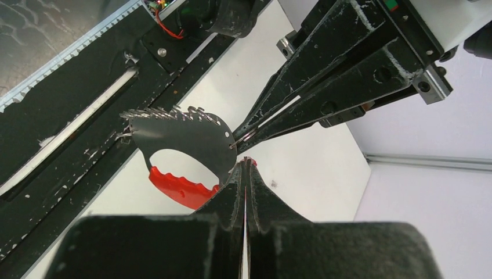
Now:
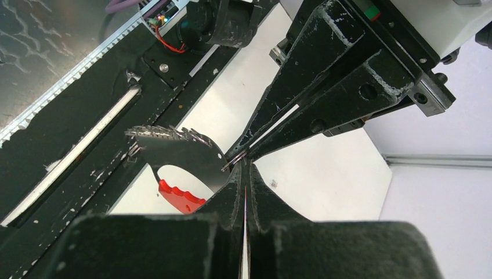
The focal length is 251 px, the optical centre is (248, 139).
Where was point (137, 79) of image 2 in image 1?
[135, 62]
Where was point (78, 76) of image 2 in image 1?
[76, 53]
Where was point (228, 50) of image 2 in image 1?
[225, 41]
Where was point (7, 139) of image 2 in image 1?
[1, 111]
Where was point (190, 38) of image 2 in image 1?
[189, 25]
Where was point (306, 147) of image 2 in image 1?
[293, 140]
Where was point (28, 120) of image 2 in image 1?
[23, 94]
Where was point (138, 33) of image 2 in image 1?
[138, 15]
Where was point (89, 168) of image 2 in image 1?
[83, 147]
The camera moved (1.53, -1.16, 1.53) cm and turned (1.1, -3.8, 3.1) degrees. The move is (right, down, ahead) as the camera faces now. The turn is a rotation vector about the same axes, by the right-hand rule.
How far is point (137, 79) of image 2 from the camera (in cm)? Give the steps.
In image 1: (135, 62)
Lens distortion: small
Without the rotation = (135, 62) rotated by (-1.1, 3.8, -3.1) degrees = (151, 75)
Disparity in x = 151 - 137 = 14 px
Pixels from centre = 151 - 248 = -97 px
Depth = (focal length * move right - pixels from centre * move ahead) / disparity = (251 * 1.53 - (-97) * 1.53) / 14 = (384.03 - (-148.41)) / 14 = 532.44 / 14 = 38.0 cm
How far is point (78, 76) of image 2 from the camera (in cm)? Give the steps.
In image 1: (76, 53)
Lens distortion: small
Without the rotation = (76, 53) rotated by (-1.1, 3.8, -3.1) degrees = (96, 70)
Disparity in x = 96 - 78 = 18 px
Pixels from centre = 96 - 248 = -152 px
Depth = (focal length * move right - pixels from centre * move ahead) / disparity = (251 * 1.53 - (-152) * 1.53) / 18 = (384.03 - (-232.56)) / 18 = 616.59 / 18 = 34.3 cm
